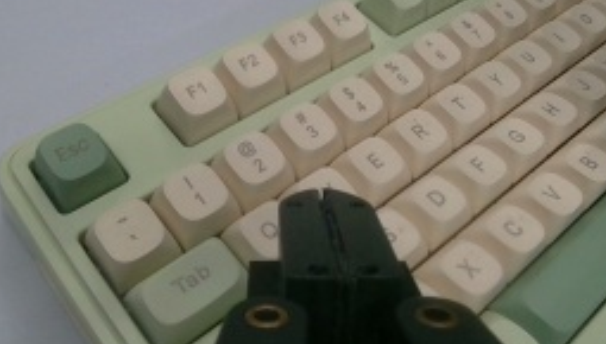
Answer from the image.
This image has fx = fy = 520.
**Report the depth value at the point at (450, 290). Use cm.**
12.5 cm, roughly.

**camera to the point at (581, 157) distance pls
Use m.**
Roughly 0.158 m from the viewpoint.

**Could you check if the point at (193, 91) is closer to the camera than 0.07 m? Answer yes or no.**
No.

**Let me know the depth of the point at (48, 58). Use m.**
Around 0.201 m.

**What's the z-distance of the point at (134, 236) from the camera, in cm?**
That's 11.8 cm.

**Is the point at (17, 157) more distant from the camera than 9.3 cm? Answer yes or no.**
Yes.

